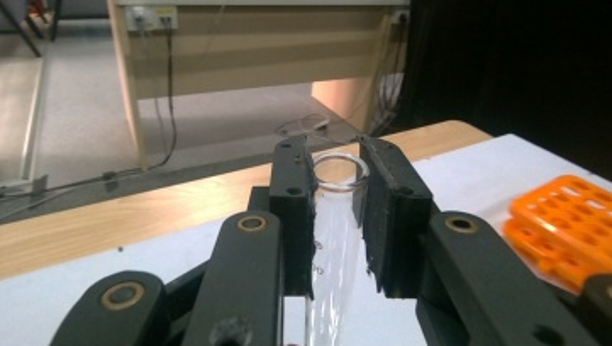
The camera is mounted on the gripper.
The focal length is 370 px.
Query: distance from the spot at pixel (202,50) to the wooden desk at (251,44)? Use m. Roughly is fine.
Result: 0.21
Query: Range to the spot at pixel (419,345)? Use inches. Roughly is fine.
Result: 11
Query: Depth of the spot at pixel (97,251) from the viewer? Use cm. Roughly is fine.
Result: 35
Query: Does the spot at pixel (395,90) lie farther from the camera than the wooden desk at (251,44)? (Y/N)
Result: Y
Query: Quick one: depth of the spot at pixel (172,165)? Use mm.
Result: 1604
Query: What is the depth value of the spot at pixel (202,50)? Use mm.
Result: 1418
